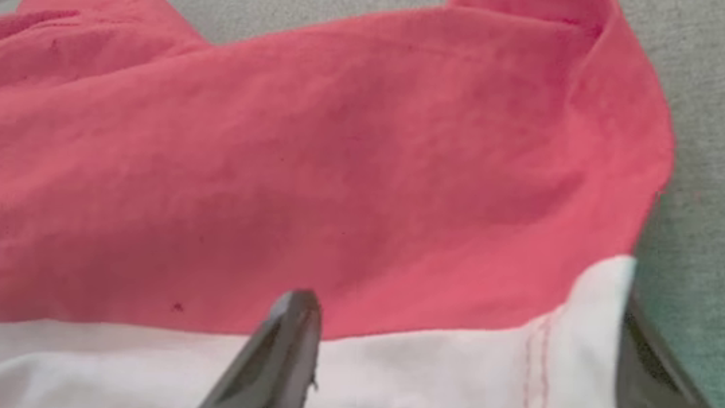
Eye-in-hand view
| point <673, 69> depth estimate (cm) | 14.6 |
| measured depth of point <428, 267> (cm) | 13.4 |
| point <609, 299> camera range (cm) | 9.3 |
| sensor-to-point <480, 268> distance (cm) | 12.7 |
